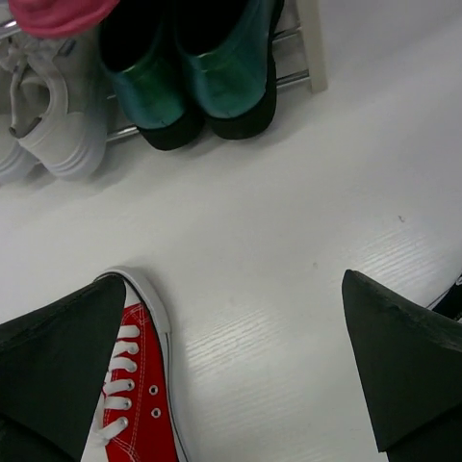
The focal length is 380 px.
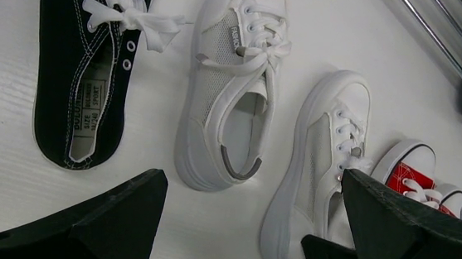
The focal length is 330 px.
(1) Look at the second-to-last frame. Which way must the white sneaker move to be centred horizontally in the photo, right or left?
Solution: Right
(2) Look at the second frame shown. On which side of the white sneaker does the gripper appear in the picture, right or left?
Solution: Left
